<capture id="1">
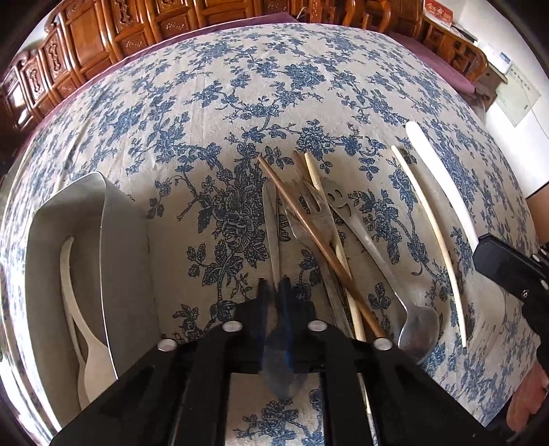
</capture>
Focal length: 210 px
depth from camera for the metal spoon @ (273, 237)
Roughly 140 millimetres
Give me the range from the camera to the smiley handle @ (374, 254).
Roughly 134 millimetres
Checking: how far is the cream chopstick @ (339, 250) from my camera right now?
Roughly 126 millimetres
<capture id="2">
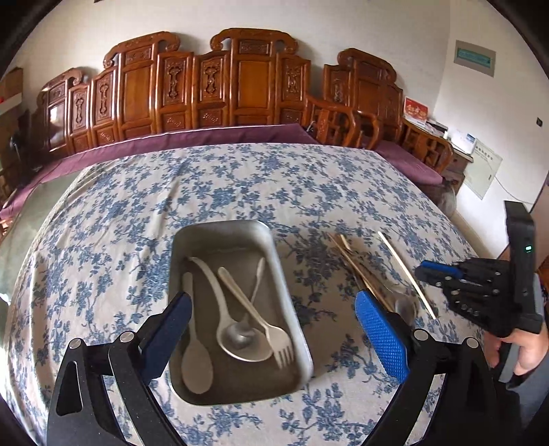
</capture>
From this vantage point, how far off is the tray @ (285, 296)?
Roughly 211 millimetres
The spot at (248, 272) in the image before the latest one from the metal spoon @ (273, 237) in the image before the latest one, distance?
Roughly 28 millimetres
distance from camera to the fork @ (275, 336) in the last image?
Roughly 196 millimetres
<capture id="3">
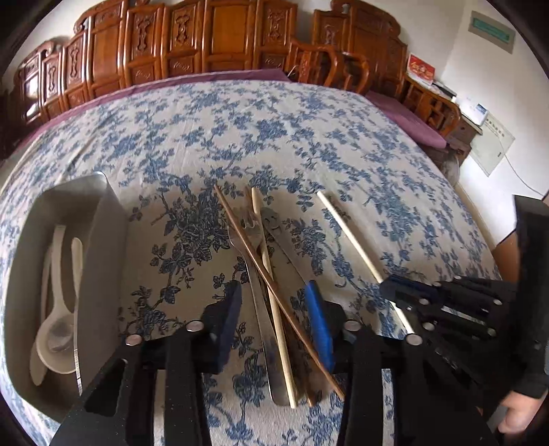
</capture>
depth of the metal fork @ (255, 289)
Roughly 159 millimetres
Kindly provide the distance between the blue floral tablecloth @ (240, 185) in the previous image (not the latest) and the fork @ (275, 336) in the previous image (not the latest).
Roughly 317 millimetres
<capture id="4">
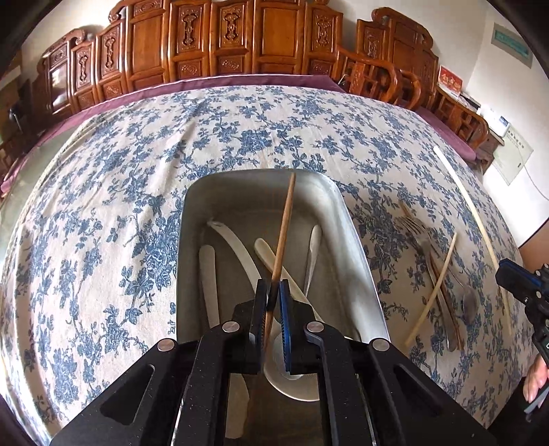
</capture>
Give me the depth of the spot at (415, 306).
Roughly 168 millimetres
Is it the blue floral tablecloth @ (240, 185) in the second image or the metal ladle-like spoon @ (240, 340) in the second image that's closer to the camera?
The metal ladle-like spoon
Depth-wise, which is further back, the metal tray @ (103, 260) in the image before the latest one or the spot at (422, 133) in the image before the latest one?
The spot at (422, 133) in the image before the latest one
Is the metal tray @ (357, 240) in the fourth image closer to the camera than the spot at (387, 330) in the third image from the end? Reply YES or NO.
NO
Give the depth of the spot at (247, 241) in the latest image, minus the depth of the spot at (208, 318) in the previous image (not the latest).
106 millimetres
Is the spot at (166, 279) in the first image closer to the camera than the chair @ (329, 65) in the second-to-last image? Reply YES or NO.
YES
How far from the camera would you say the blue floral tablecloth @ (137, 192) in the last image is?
Roughly 217 millimetres
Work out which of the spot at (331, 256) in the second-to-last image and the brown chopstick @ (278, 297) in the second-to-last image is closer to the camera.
The brown chopstick @ (278, 297) in the second-to-last image
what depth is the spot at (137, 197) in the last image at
Roughly 212 millimetres
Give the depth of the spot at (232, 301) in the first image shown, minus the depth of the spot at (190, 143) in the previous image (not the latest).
-127 millimetres
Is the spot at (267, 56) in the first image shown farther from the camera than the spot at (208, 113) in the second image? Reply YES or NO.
NO
